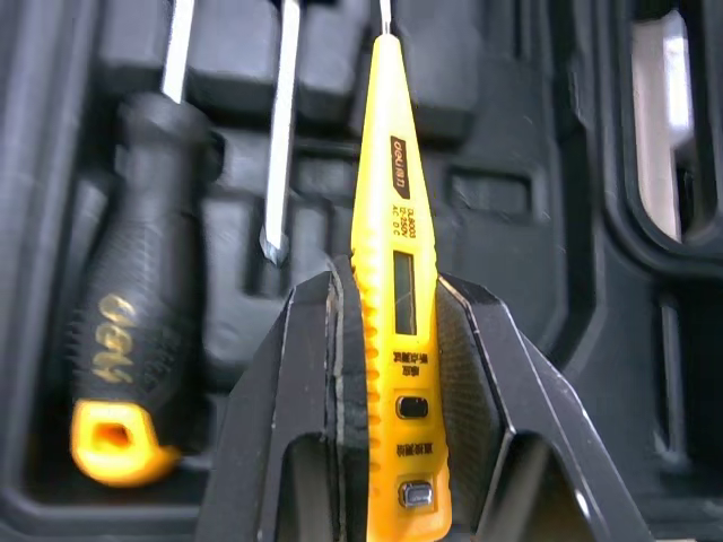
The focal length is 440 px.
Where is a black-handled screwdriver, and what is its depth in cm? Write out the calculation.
Position in the image: (129, 339)
Edge pixels: (128, 486), (149, 94)
Size in pixels = sqrt((149 - 128)^2 + (486 - 94)^2) = 393 px
Real size: about 9.2 cm
Depth = focal length * real size / size in pixels = 440 * 9.2 / 393 = 10.3 cm
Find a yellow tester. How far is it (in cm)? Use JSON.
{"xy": [395, 272], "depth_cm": 9.0}
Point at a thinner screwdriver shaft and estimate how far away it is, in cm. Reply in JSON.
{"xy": [276, 137], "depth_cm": 11.6}
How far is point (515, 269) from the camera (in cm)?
12.5
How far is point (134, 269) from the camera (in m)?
0.10
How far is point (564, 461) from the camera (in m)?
0.06
